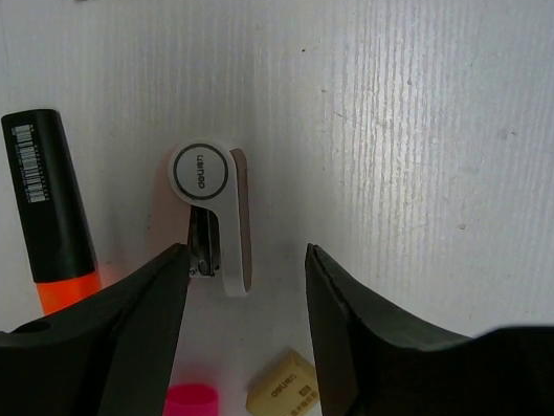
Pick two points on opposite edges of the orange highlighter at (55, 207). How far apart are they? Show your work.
Real size ≈ 2.6 cm
Edge pixels: (19, 216), (80, 202)
Apparent size = √((80 - 19)² + (216 - 202)²) = 63 px
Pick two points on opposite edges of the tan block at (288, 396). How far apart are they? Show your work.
Real size ≈ 2.4 cm
Edge pixels: (266, 374), (305, 413)
Apparent size = √((305 - 266)² + (413 - 374)²) = 55 px
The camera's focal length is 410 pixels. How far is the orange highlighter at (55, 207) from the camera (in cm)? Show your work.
Depth = focal length × real size / apparent size = 410 × 2.6 / 63 = 16.9 cm
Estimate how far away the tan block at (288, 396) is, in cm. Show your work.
Depth = focal length × real size / apparent size = 410 × 2.4 / 55 = 17.9 cm
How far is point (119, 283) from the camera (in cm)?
10.3
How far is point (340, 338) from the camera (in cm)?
8.4
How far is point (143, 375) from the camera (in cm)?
9.5
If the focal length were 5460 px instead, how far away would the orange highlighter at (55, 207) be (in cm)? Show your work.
Depth = focal length × real size / apparent size = 5460 × 2.6 / 63 = 225.3 cm
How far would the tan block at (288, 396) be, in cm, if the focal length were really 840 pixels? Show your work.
Depth = focal length × real size / apparent size = 840 × 2.4 / 55 = 36.7 cm
